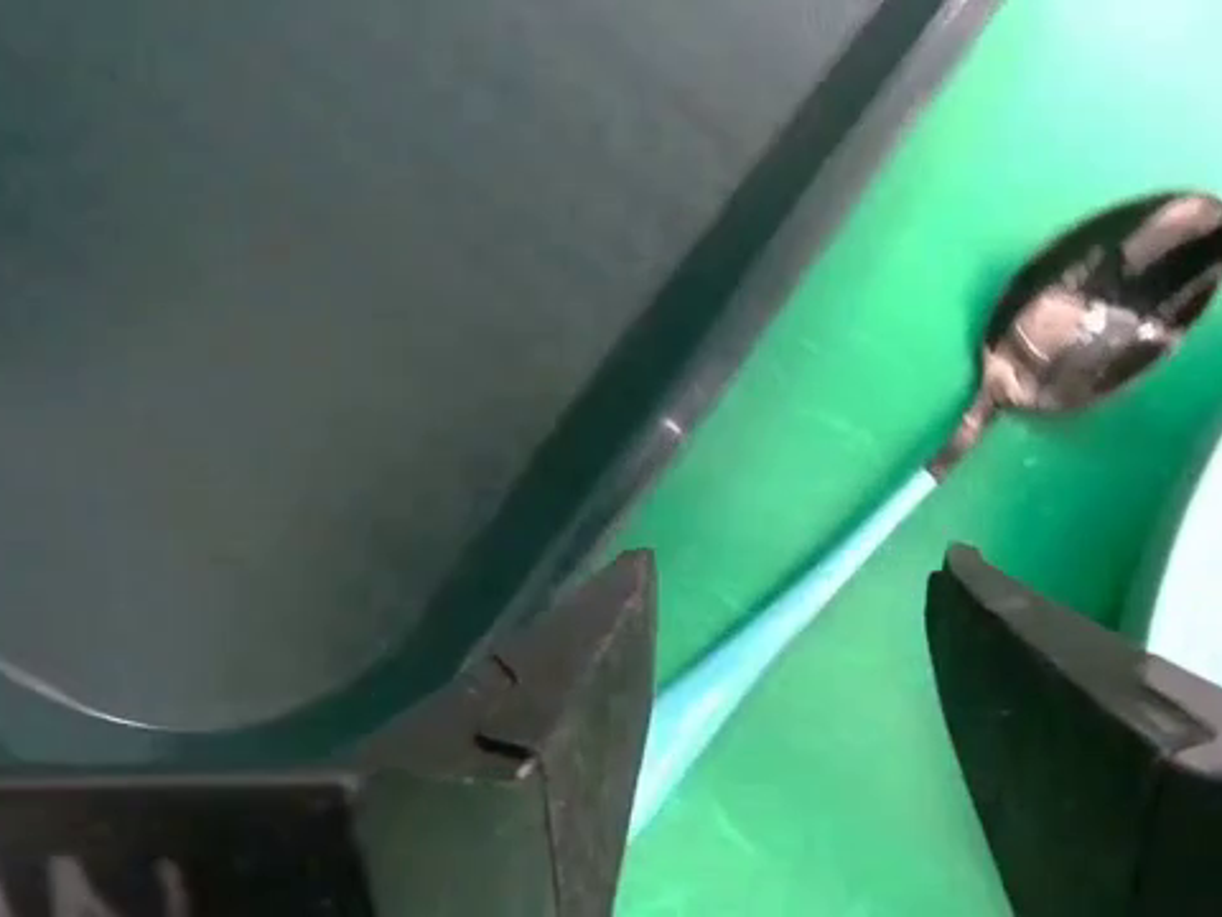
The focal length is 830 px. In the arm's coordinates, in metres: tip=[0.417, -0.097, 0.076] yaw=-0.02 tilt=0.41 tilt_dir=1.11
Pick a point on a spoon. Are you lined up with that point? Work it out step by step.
Spoon: at (1103, 301)
Where the gripper would land: (710, 538)
Gap right in the image ≈ 0.097 m
Gap up in the image ≈ 0.058 m
Image right, in the arm's axes = (cos(yaw), sin(yaw)) = (cos(-0.02), sin(-0.02)) = (1.000, -0.020)
Image up, in the arm's axes = (-sin(yaw), cos(yaw)) = (0.020, 1.000)
Move = gap right × image right + gap up × image up = 0.097 × (1.000, -0.020) + 0.058 × (0.020, 1.000) = (0.098, 0.056) m
Target = tip + move = (0.417, -0.097) + (0.098, 0.056) = (0.515, -0.041) m
Distance to move = √(0.098² + 0.056²) = 0.113 m
Lined up (within 0.02 m)? 0.113 ≥ 0.02, so no
